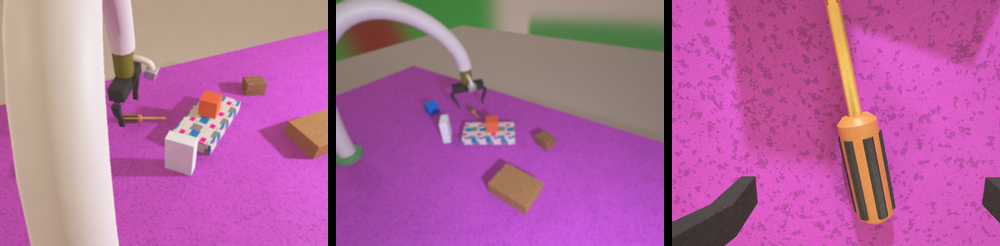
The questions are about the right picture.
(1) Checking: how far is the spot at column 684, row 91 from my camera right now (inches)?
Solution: Close to 5.6 inches.
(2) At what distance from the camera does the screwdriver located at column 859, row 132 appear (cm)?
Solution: Its depth is about 12.0 centimeters.
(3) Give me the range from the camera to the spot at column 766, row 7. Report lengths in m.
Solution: I'd say 0.130 meters.
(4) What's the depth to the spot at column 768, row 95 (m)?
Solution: Somewhere near 0.141 meters.
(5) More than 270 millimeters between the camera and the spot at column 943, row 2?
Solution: no
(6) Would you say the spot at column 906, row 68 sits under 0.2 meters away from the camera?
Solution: yes
